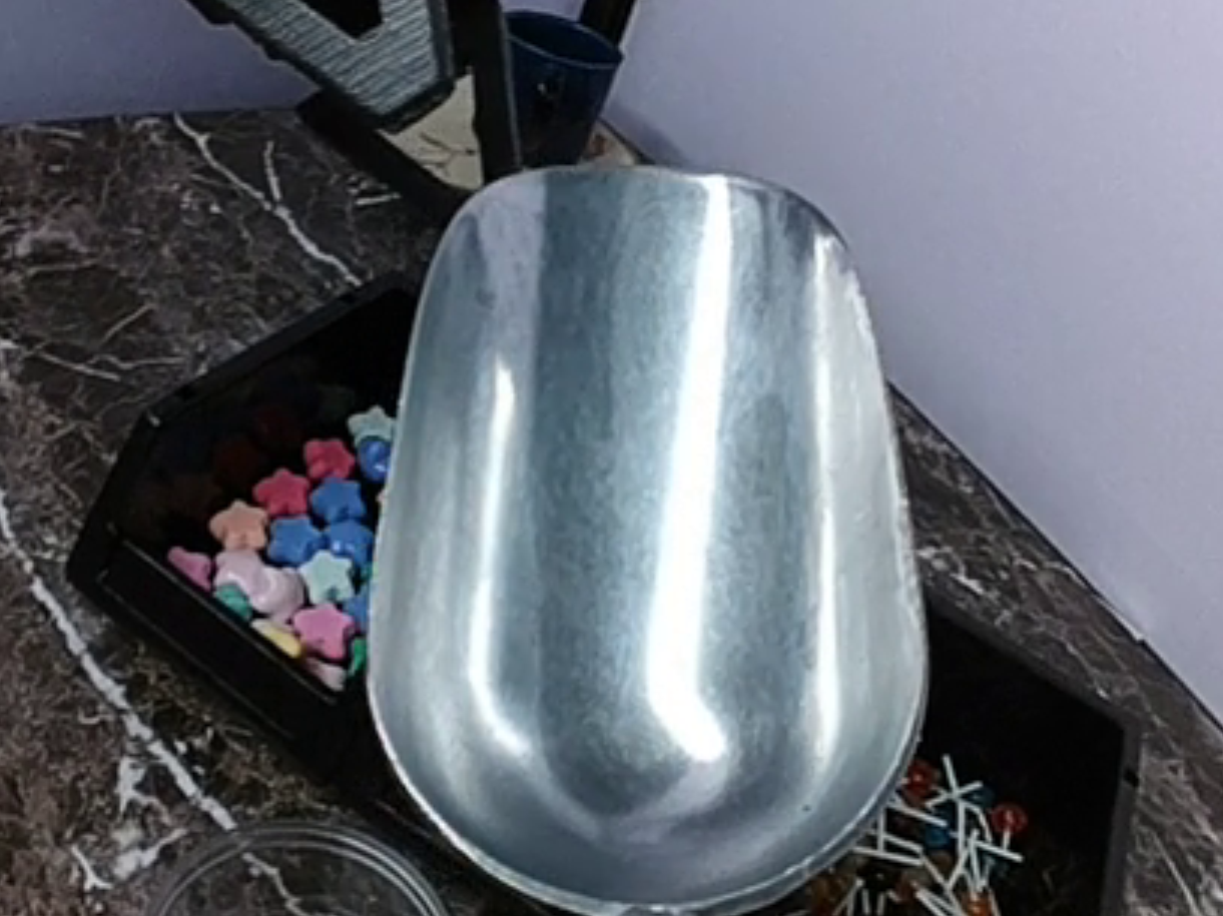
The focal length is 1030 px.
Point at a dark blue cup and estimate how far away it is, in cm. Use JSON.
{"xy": [563, 58], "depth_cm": 68.5}
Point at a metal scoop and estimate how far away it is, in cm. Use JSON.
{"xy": [650, 659], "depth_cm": 12.2}
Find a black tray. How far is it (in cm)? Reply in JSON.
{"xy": [1017, 728], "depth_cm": 38.3}
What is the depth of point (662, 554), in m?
0.129
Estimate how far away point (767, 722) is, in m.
0.116
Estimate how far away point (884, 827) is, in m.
0.370
